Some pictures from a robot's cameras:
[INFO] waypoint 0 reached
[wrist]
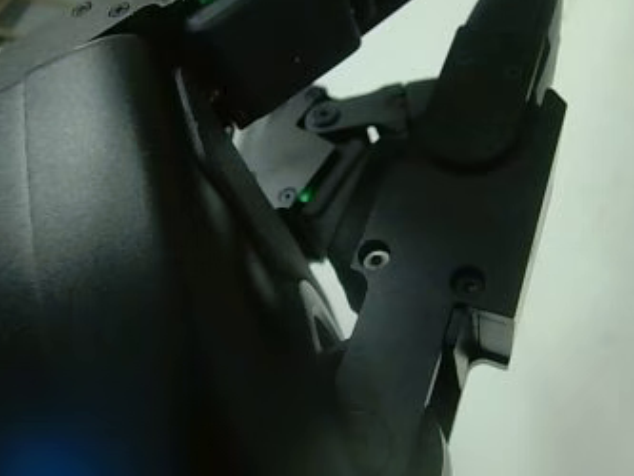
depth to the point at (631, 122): 12 cm.
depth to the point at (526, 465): 15 cm.
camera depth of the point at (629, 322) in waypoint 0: 12 cm.
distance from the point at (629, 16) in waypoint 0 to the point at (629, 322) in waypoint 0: 7 cm.
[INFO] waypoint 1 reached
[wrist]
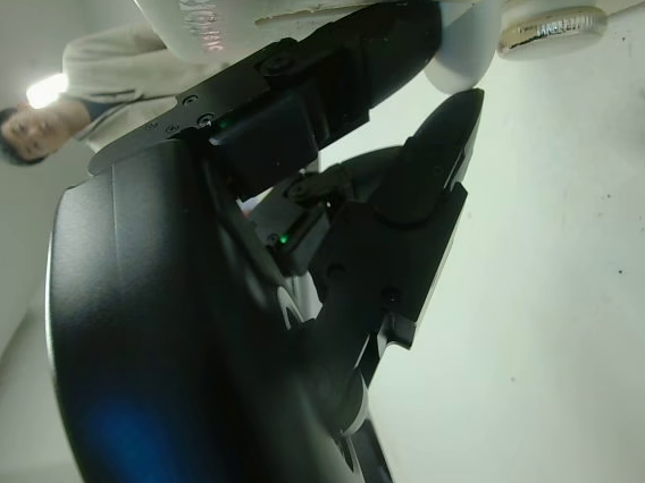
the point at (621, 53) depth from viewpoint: 9 cm.
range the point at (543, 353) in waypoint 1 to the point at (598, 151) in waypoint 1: 9 cm.
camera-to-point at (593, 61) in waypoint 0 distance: 13 cm.
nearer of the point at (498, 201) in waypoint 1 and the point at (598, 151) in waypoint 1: The point at (598, 151) in waypoint 1.
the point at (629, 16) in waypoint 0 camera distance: 12 cm.
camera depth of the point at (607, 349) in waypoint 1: 12 cm.
